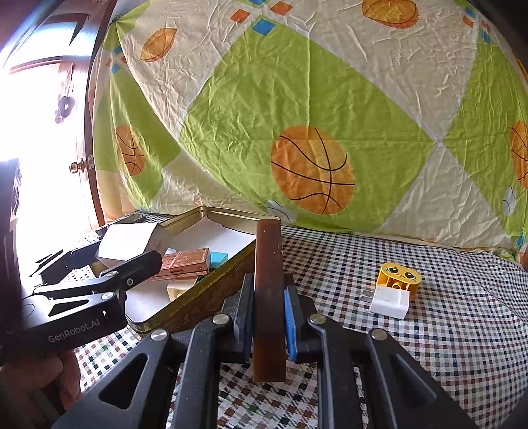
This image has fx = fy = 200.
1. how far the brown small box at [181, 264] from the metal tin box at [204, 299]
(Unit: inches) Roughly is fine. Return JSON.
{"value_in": 2}
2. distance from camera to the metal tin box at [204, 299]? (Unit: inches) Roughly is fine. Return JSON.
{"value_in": 8}
